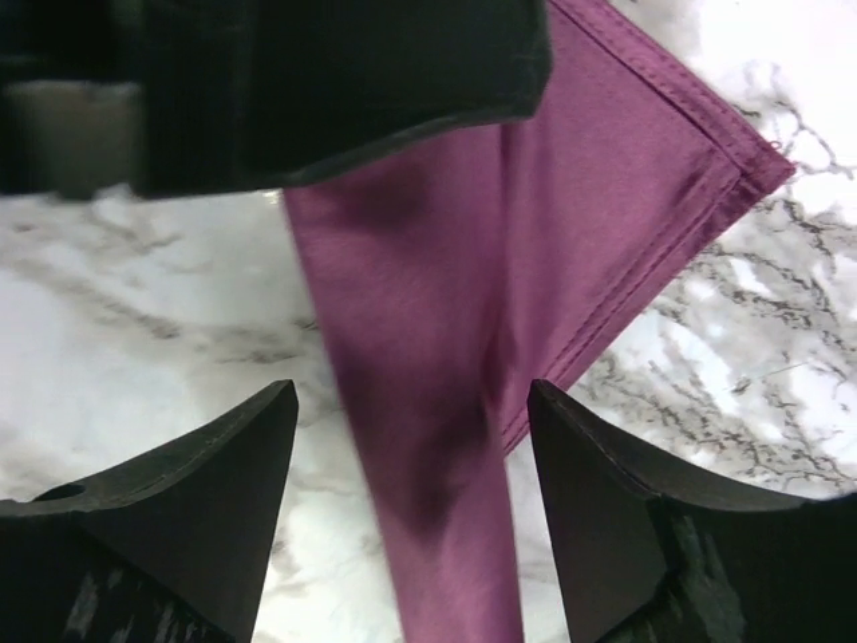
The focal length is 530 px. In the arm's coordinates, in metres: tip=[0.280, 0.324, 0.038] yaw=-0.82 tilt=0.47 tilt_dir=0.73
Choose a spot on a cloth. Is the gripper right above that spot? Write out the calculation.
Cloth: pixel (480, 260)
Going straight down, the gripper lands at: (411, 382)
Offset right in the image ≈ 0.021 m
Offset up in the image ≈ 0.035 m
Image right, in the arm's axes = (cos(yaw), sin(yaw)) = (cos(-0.82), sin(-0.82)) = (0.682, -0.731)
Image up, in the arm's axes = (-sin(yaw), cos(yaw)) = (0.731, 0.682)
Move = offset right × image right + offset up × image up = 0.021 × (0.682, -0.731) + 0.035 × (0.731, 0.682) = (0.040, 0.009) m
New position = tip + move = (0.280, 0.324) + (0.040, 0.009) = (0.320, 0.333) m
Distance to move = √(0.040² + 0.009²) = 0.041 m
Lined up (within 0.02 m)? 0.041 ≥ 0.02, so no
